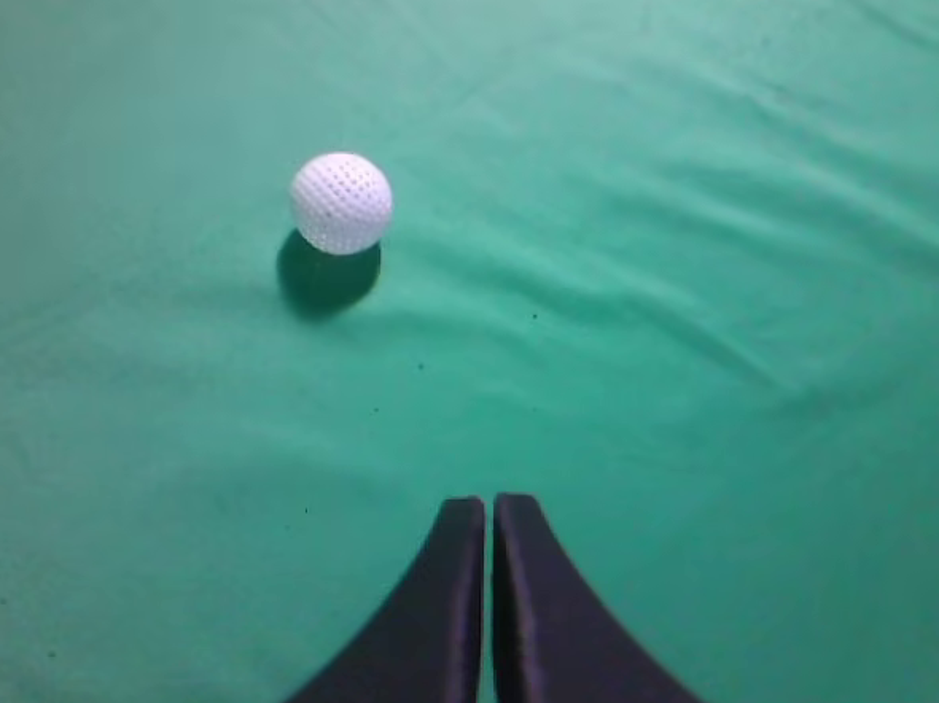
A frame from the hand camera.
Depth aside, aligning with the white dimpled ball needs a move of 5 cm to the left and 2 cm up.
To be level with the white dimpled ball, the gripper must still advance 19 cm.
